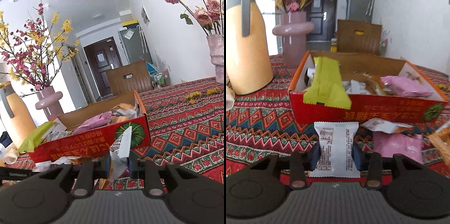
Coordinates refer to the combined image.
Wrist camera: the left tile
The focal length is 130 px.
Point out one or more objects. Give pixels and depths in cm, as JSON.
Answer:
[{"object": "white-and-orange wrapper", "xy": [120, 155], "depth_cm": 12.0}]

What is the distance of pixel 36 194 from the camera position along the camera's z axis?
4.4 cm

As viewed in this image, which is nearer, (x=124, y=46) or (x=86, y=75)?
(x=124, y=46)

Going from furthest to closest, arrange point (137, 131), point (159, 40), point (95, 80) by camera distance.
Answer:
point (95, 80)
point (159, 40)
point (137, 131)

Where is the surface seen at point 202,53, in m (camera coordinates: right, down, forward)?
(0.684, -0.479, 0.731)

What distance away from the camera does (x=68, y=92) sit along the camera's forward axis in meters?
2.806

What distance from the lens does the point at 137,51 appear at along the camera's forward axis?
276.1 centimetres

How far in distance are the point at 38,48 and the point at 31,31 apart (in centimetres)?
15.5

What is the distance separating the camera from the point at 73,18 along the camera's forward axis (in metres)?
2.783

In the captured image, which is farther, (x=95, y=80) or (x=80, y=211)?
(x=95, y=80)

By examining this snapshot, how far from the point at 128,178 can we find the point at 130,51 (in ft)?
10.032

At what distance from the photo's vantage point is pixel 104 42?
419.5 centimetres

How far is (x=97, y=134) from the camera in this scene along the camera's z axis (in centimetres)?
24.0

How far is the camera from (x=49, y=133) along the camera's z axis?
12.30 inches

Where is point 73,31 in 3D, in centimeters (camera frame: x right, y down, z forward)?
(-139.1, -285.6, 376.2)

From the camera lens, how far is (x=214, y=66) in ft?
2.098

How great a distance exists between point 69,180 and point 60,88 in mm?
3008

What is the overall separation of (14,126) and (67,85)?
2588 mm
